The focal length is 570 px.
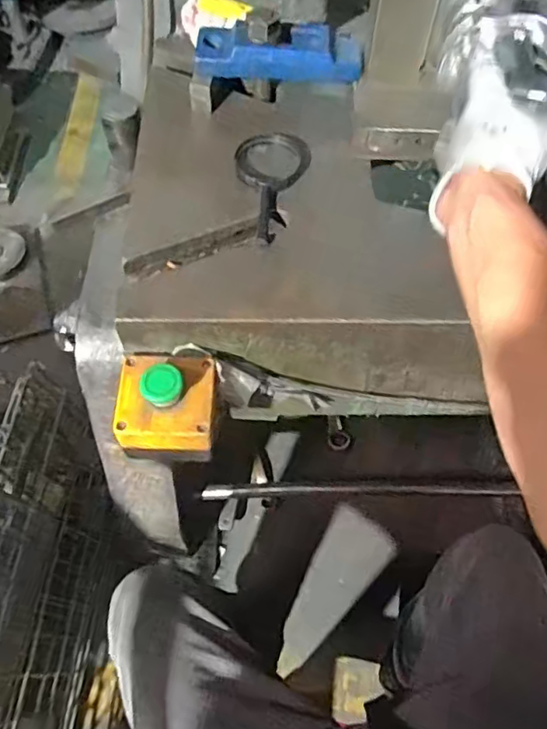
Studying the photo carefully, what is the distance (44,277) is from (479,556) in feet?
3.80

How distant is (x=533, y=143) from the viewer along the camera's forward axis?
0.37 meters

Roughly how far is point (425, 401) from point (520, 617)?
223 millimetres

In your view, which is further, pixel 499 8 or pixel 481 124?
pixel 499 8

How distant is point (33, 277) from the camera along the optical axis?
4.495 feet

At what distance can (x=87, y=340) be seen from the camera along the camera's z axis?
0.65m

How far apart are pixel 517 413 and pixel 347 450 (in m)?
0.89

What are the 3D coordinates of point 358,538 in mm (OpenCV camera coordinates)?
(168, 344, 1119)

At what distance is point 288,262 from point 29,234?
1144 millimetres

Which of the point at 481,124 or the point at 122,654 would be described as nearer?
the point at 481,124

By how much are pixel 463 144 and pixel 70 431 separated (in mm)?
862

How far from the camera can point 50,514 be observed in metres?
0.99

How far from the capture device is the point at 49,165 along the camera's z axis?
1548mm

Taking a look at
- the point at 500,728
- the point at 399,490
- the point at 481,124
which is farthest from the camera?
the point at 399,490

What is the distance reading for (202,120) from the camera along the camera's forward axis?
0.56 metres

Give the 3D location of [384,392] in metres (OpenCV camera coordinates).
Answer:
(0.110, 0.028, 0.563)

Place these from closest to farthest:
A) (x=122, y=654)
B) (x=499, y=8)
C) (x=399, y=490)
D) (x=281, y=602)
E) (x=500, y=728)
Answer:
(x=499, y=8) → (x=500, y=728) → (x=122, y=654) → (x=399, y=490) → (x=281, y=602)

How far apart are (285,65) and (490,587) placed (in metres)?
0.56

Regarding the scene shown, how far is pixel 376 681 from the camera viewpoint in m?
1.00

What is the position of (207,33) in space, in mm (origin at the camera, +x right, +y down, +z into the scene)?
(-64, -320, 549)

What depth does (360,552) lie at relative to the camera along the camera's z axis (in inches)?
43.68

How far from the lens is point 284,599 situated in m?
1.07

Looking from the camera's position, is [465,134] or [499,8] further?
[499,8]
